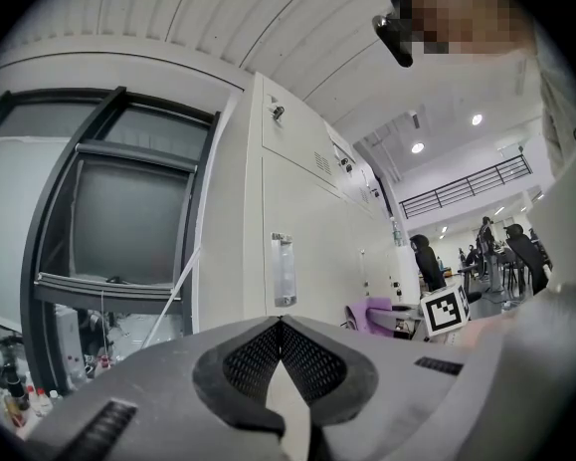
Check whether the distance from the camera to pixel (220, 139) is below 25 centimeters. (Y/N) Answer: N
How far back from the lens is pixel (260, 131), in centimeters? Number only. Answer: 28.9
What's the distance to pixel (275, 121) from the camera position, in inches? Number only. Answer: 13.4
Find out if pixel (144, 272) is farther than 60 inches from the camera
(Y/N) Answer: N
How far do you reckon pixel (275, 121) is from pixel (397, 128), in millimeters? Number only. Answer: 5392
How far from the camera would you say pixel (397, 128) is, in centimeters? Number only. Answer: 353.8
